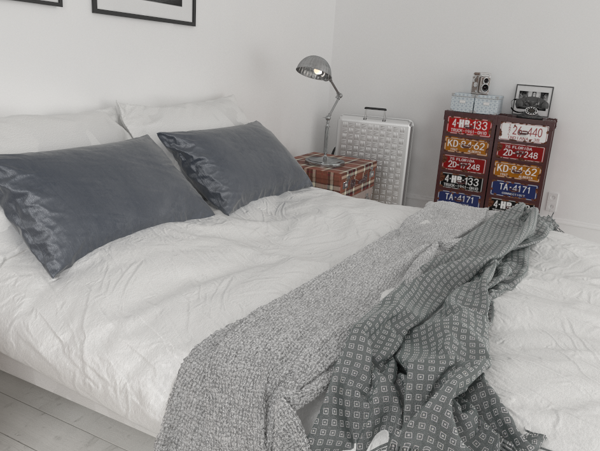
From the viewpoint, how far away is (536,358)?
1.46 m

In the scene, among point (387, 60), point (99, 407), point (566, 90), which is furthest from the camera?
point (387, 60)

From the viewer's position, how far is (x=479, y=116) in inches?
159

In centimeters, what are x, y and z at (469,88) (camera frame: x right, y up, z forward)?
(130, 104, 429)

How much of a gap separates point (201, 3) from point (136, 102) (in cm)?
73

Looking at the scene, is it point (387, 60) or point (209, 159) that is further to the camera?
point (387, 60)

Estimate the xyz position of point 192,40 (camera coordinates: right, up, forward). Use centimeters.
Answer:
(-59, 102, 311)

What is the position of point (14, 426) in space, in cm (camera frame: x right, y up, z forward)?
(-94, -66, 188)

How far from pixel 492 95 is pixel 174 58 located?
2.30m

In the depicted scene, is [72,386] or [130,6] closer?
[72,386]

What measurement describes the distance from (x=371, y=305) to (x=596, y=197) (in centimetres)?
314

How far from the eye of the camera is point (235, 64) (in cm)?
352

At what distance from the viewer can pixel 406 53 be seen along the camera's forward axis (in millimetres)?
4444

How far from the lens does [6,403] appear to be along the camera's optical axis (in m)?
1.99

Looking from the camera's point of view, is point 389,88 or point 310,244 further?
point 389,88

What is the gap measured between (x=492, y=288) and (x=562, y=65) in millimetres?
2797

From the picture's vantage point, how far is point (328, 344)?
1.33 metres

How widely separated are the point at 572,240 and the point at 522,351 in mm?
1175

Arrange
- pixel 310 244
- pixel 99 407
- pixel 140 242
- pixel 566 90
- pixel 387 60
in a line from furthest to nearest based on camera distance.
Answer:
pixel 387 60 > pixel 566 90 > pixel 310 244 > pixel 140 242 > pixel 99 407

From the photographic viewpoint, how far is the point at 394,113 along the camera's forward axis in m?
4.60

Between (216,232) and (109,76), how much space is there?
3.34ft

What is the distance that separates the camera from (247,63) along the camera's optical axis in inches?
143

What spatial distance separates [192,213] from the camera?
7.39ft
